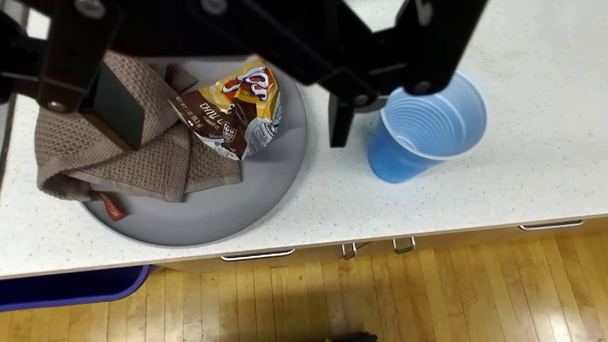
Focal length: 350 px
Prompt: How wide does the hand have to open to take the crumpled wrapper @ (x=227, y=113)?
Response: 9.6 centimetres.

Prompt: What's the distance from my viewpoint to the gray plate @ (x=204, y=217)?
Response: 36.1 centimetres.

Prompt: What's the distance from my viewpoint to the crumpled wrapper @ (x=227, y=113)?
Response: 35.4 centimetres.

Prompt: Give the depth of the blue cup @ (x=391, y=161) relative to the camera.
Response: 33.0 centimetres.

